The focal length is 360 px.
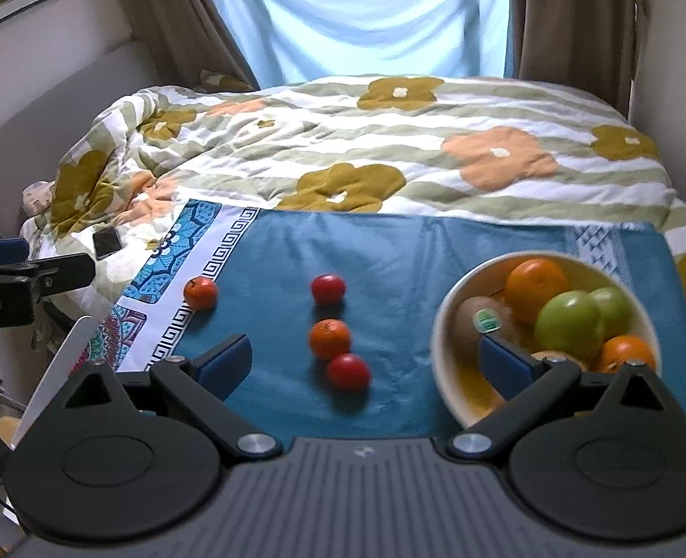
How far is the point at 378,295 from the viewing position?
361mm

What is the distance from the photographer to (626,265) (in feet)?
1.029

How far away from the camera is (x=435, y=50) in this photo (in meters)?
1.313

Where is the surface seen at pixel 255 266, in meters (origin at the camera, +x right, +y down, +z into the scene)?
(-0.102, -0.014, 0.420)

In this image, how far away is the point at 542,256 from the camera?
31.0cm

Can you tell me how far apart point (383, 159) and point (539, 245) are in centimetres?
55.2

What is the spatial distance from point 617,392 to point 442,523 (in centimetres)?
5.5

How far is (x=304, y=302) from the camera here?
0.372 m

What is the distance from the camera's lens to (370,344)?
0.327 meters

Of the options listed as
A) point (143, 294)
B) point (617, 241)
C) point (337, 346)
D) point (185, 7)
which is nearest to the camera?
point (337, 346)

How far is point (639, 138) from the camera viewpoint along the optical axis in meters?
0.729

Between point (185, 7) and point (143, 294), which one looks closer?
point (143, 294)

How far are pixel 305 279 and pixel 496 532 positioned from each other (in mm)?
363

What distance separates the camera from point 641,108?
35.48 inches

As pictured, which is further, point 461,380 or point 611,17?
point 611,17

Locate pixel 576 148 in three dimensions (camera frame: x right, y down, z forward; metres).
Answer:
(0.606, -0.330, 0.771)

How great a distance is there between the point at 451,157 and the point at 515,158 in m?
0.161
